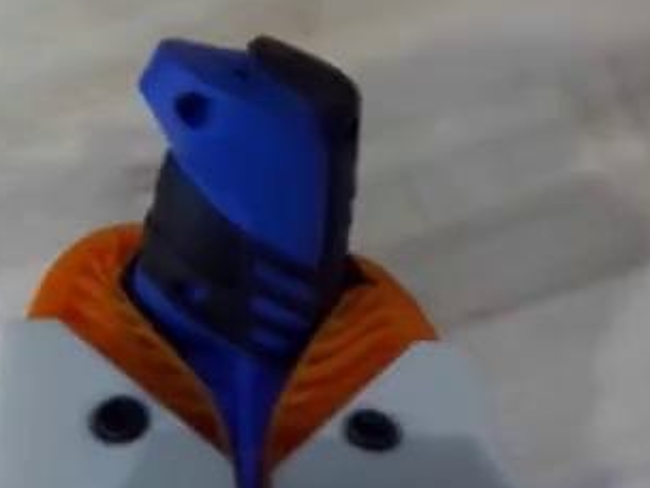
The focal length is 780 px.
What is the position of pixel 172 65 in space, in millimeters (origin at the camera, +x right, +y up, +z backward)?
(-32, 37, -160)

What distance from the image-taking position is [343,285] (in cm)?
17.5

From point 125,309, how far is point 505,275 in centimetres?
23.1

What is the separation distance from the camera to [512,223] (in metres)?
0.360

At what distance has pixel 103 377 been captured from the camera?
14.3 cm

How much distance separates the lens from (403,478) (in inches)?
5.03

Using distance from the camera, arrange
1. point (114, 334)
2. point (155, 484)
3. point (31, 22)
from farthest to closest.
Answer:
point (31, 22)
point (114, 334)
point (155, 484)

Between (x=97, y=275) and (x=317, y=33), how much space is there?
0.216m

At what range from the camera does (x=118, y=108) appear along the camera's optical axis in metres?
0.355

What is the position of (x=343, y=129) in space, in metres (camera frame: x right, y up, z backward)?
(0.003, 0.024, -0.162)

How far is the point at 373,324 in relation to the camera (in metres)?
0.169

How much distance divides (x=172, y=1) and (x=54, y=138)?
8.4cm

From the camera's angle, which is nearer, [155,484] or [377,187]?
[155,484]

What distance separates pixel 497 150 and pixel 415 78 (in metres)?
0.049

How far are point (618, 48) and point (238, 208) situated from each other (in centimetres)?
25.6

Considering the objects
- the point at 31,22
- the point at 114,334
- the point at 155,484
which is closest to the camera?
the point at 155,484

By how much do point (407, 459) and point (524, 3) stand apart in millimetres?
275

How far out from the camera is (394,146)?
358 millimetres

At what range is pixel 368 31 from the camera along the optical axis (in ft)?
1.165

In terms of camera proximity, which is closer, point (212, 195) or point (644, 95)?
point (212, 195)

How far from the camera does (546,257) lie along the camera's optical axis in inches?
14.21

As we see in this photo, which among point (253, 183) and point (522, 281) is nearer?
point (253, 183)

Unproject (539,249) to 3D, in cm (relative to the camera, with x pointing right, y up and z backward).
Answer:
(9.4, -0.2, -36.1)
